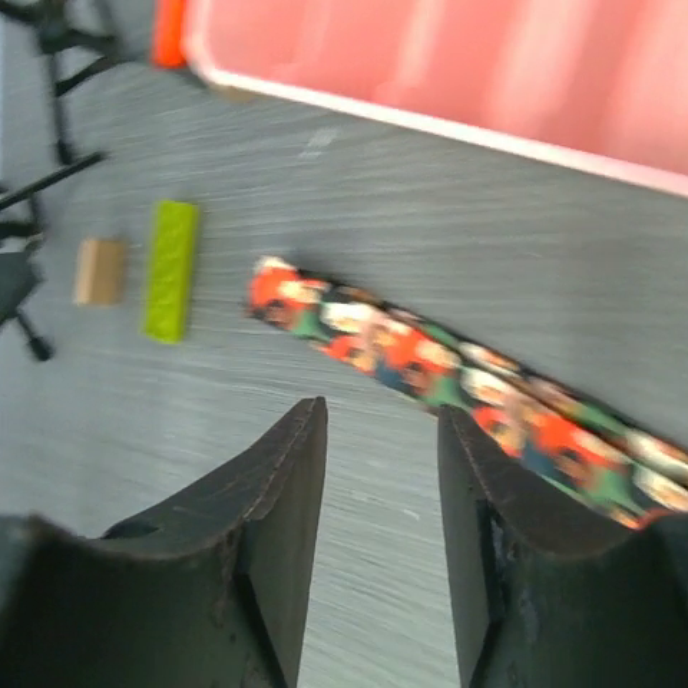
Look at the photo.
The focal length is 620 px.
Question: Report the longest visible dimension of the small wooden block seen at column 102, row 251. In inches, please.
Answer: About 2.0 in.

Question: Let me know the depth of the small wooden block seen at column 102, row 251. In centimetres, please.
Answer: Roughly 46.4 cm.

